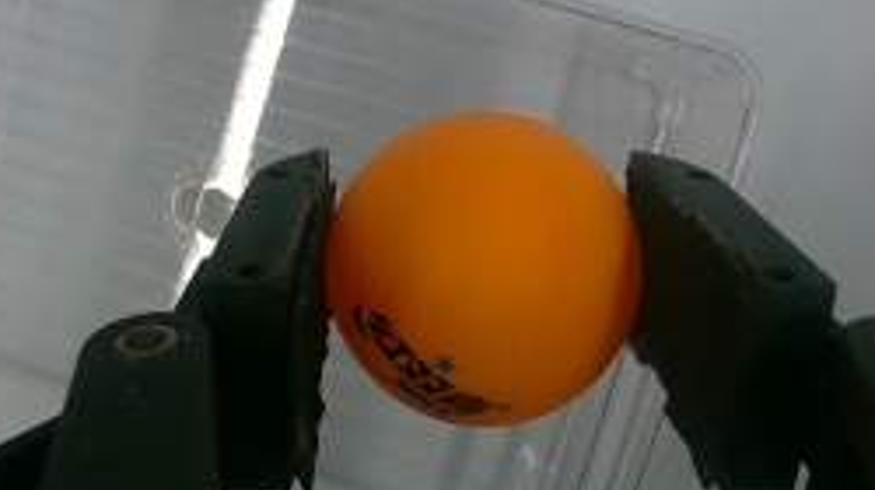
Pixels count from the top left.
> So how far away from us is the orange ball in this picture?
73 mm
> Grasp planning: width of the orange ball?
34 mm
